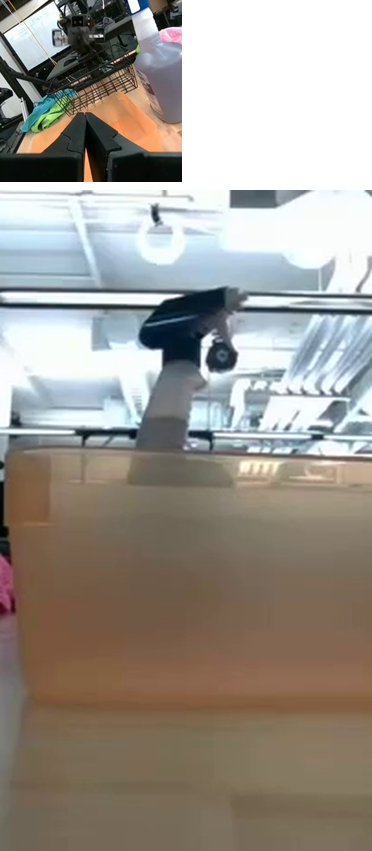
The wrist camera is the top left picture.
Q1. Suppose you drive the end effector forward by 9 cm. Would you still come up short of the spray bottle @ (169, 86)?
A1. Yes

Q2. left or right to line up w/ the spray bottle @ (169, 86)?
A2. Right

